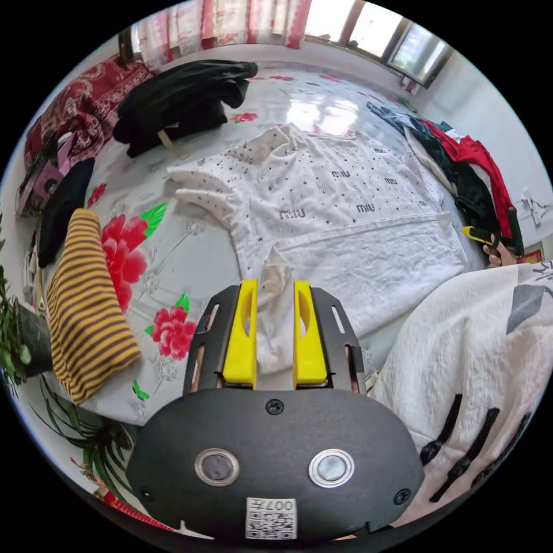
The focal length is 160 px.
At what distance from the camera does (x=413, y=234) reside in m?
0.395

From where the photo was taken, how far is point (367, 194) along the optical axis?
39.8cm

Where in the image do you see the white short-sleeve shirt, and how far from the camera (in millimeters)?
[340,230], 362 millimeters

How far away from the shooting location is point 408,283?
0.358 m

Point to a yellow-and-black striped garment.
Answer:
(86,322)

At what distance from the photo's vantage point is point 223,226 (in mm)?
337

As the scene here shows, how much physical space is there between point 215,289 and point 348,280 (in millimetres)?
285

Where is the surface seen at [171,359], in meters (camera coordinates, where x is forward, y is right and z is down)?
(0.266, -0.221, 0.162)

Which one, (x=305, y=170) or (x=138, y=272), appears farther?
(x=305, y=170)

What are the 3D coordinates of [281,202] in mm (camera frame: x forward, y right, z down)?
(361, 6, -187)

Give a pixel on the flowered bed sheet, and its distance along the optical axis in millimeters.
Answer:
[138,253], 301 millimeters

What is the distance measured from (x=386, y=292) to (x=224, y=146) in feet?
2.067

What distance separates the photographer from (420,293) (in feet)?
1.167

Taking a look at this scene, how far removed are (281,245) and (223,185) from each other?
216 millimetres

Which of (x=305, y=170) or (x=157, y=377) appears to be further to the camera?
(x=305, y=170)

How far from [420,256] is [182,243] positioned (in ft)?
2.145

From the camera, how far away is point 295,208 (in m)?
0.361

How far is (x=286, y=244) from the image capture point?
1.125ft

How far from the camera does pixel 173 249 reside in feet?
1.032

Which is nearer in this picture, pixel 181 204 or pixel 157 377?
pixel 157 377
